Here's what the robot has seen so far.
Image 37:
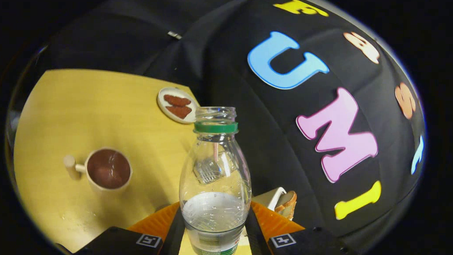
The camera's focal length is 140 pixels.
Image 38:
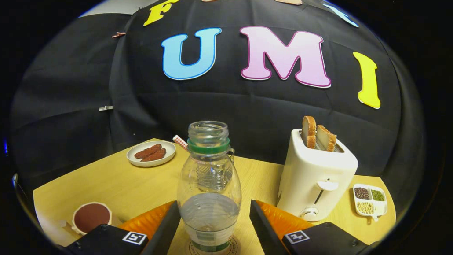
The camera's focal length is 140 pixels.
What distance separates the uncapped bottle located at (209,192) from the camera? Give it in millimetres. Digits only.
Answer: 96
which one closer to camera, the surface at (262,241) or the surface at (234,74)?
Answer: surface at (262,241)
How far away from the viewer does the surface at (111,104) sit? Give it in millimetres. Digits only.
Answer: 762
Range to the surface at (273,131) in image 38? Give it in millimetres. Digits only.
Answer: 535
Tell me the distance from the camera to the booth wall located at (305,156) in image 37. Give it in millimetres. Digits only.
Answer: 514
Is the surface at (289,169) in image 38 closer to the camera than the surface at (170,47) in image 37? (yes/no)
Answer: Yes.
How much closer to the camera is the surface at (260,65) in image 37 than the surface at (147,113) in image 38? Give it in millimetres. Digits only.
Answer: 160
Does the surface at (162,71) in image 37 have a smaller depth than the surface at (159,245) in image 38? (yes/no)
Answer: No.
